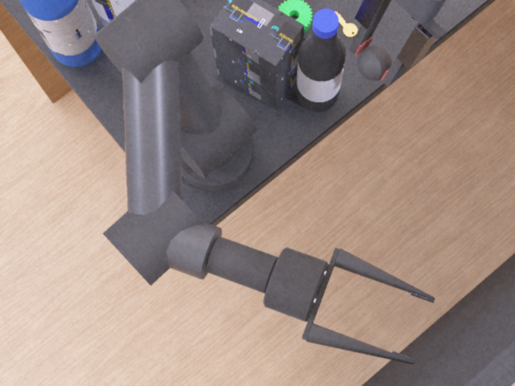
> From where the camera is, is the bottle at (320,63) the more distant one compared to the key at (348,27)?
No.
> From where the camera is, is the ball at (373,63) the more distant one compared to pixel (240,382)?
No.
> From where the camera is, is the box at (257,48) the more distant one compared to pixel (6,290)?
No.
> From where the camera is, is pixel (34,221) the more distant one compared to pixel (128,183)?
Yes.
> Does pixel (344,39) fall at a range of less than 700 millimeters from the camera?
No.
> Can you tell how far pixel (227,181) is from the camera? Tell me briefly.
Roughly 1187 millimeters.
